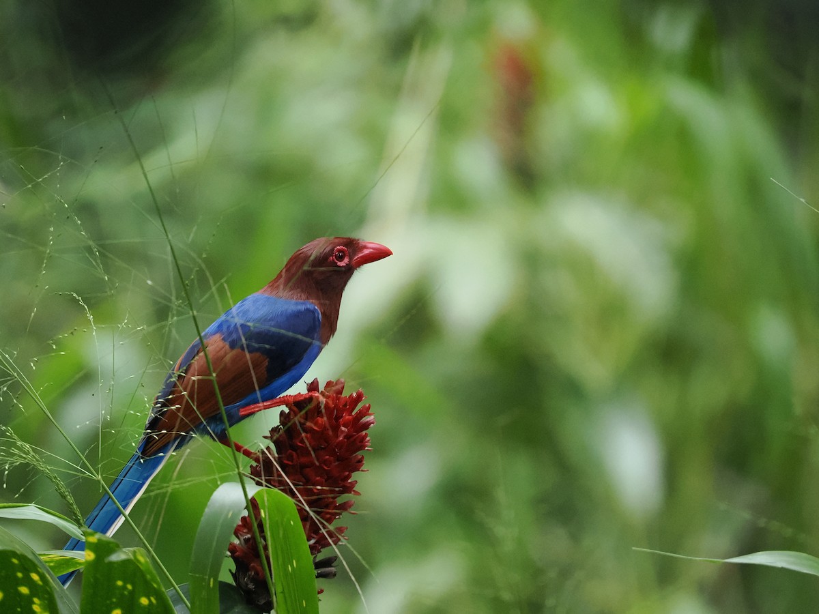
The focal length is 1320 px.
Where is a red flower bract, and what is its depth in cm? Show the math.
Pixel: (307, 474)
Edges: (250, 600), (343, 381)
Size in the image = √((343 − 250)² + (600 − 381)²) = 238 px
Physical size ≈ 17.1 cm
Depth = focal length × physical size / size in the image = 1320 × 17.1 / 238 = 94.8 cm
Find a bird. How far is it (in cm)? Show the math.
Pixel: (239, 364)
Edges: (60, 580), (360, 241)
Size in the image = √((360 − 60)² + (580 − 241)²) = 453 px
Physical size ≈ 36.4 cm
Depth = focal length × physical size / size in the image = 1320 × 36.4 / 453 = 106.1 cm
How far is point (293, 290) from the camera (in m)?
1.08
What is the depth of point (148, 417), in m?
1.01
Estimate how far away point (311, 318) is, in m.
1.08
